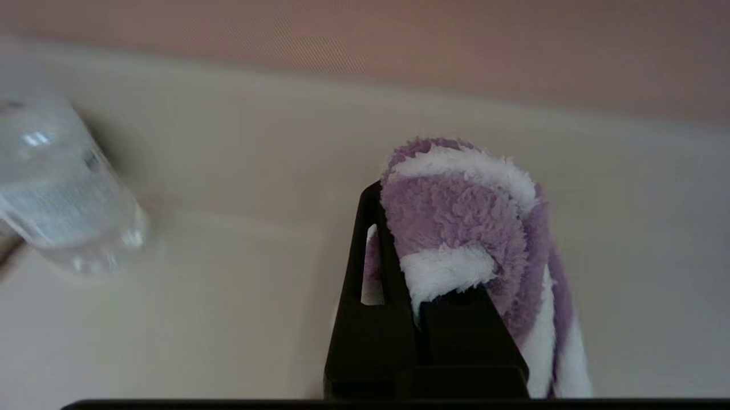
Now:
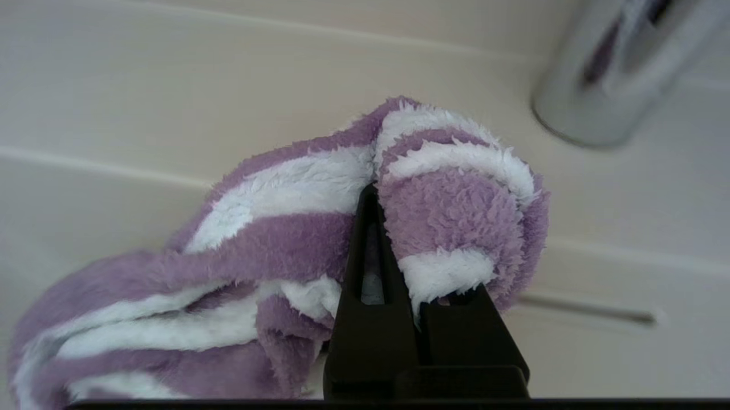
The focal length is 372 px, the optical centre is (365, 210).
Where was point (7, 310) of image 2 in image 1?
out of view
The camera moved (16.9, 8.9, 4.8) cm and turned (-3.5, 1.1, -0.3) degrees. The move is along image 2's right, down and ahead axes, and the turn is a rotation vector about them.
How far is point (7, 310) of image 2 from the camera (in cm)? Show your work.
Same point in image 1: out of view, so can't triangulate
Depth ≈ 18.6 cm
